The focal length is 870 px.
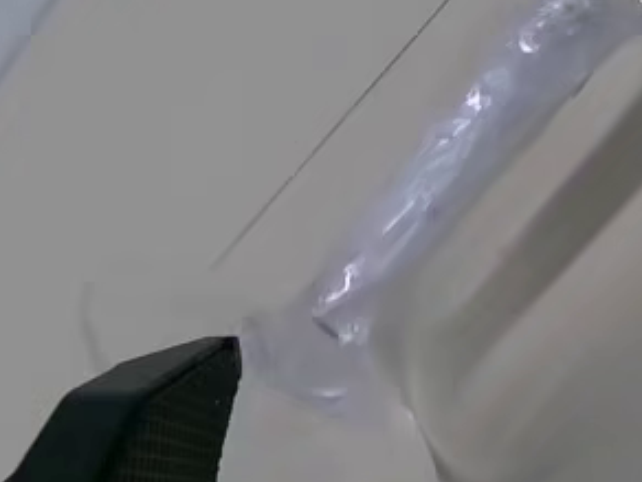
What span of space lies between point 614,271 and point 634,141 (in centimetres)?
2.5

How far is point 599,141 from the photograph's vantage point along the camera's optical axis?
0.528 feet

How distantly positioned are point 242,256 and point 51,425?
175 mm

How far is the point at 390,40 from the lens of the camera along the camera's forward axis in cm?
24.1

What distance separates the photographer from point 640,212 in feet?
0.492

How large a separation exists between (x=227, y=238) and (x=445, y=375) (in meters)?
0.109

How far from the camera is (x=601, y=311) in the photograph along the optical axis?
0.150m

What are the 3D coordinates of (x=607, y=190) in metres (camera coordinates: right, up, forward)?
(0.053, 0.009, 0.157)

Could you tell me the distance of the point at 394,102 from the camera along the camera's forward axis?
0.221 meters

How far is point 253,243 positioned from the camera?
24.9 centimetres

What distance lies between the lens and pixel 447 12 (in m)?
0.218

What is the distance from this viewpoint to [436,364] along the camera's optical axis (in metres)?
0.175

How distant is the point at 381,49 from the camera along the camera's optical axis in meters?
0.244

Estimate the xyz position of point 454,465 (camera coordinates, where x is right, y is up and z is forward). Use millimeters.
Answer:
(26, -43, 163)

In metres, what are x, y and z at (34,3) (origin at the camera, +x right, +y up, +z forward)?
(-0.175, 0.145, 0.570)
